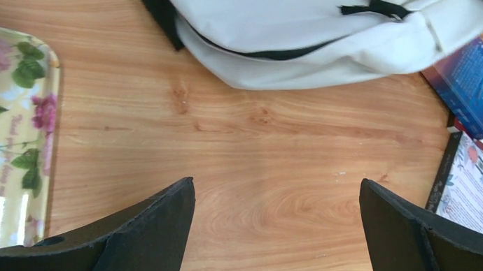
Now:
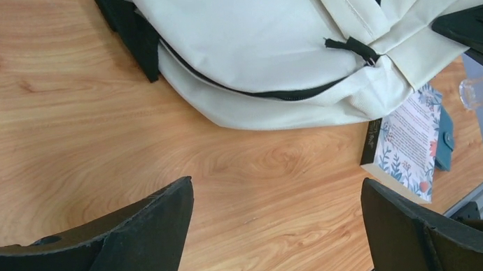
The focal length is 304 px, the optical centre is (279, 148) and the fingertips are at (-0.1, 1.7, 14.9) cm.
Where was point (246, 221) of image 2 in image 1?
[317, 255]
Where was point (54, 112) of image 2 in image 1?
[209, 146]
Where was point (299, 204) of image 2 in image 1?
[360, 252]
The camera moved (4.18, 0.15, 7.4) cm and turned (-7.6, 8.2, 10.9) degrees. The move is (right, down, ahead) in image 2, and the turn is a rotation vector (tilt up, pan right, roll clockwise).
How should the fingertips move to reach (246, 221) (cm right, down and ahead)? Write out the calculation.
In image 1: (317, 255)
Lens distortion: small
Without the rotation = (317, 255) rotated by (7.6, -8.2, -10.9) degrees = (288, 206)
Disparity in x = 288 − 246 = 42 px
Pixels from centre = 288 − 279 = 9 px
Depth = (focal length × move right − pixels from centre × move ahead) / disparity = (304 × 4.18 − 9 × 7.4) / 42 = (1270.72 − 66.6) / 42 = 1204.12 / 42 = 28.7 cm
Right of the camera = (x − centre x) × depth / focal length = (246 − 279) × 28.7 / 304 = -3.1 cm
Down from the camera = (y − centre y) × depth / focal length = (221 − 148) × 28.7 / 304 = 6.9 cm
From the fingertips = (right, down, depth) − fingertips = (-3.1, 6.9, 28.7) − (-0.1, 1.7, 14.9) = (-3.0, 5.2, 13.8) cm
Between the fingers? no
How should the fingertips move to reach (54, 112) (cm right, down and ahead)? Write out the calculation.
In image 1: (209, 146)
Lens distortion: small
Without the rotation = (209, 146) rotated by (7.6, -8.2, -10.9) degrees = (158, 123)
Disparity in x = 158 − 54 = 104 px
Pixels from centre = 158 − 279 = -121 px
Depth = (focal length × move right − pixels from centre × move ahead) / disparity = (304 × 4.18 − (-121) × 7.4) / 104 = (1270.72 − (-895.4)) / 104 = 2166.12 / 104 = 20.8 cm
Right of the camera ≈ -15.6 cm
Down from the camera ≈ -2.5 cm
From the fingertips = (right, down, depth) − fingertips = (-15.6, -2.5, 20.8) − (-0.1, 1.7, 14.9) = (-15.5, -4.2, 5.9) cm
Between the fingers? no
